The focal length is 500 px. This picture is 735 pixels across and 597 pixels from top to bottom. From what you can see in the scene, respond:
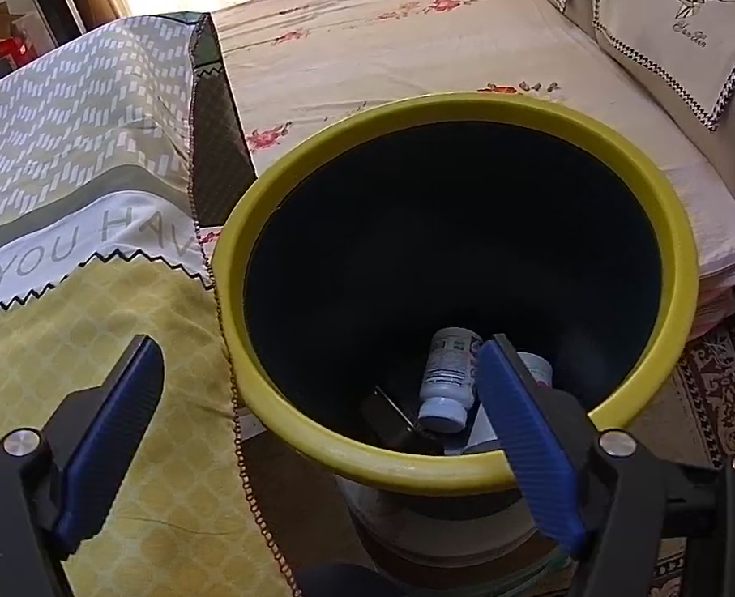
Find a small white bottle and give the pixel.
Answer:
(446, 375)

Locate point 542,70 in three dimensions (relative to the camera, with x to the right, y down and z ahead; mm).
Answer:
(472, -572, 1147)

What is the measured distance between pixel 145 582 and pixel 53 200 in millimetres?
210

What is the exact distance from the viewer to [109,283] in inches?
6.92

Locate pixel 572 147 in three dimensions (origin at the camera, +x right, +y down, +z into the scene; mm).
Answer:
(118, -81, 257)

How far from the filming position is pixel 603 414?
158 mm

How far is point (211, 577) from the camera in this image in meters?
0.119

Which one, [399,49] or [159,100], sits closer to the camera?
[159,100]

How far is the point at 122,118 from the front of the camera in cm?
26.5

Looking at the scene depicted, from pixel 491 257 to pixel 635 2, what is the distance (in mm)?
980

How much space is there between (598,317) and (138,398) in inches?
10.50

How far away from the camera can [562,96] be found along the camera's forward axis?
1.056 m

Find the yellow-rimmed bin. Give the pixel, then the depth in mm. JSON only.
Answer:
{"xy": [454, 286], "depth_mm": 367}

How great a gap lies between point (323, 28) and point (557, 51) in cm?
84.1

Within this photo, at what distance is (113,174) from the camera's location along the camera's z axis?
0.224 m

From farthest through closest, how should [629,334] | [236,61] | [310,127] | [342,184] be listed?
[236,61] → [310,127] → [342,184] → [629,334]

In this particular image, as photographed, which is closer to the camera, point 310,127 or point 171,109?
point 171,109

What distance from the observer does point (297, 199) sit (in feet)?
0.925

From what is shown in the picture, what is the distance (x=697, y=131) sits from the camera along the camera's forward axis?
80.1 centimetres
